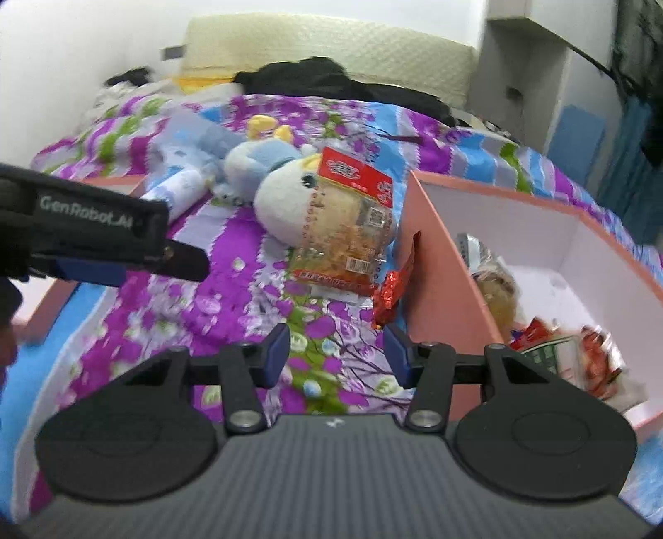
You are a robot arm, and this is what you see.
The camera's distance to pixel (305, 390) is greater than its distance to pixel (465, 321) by 0.037 meters.
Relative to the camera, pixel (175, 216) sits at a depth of 0.391 meters.
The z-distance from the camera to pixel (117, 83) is 1.307 meters.
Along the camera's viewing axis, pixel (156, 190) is 0.372 meters out.
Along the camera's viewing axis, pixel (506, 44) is 1.469 meters out.
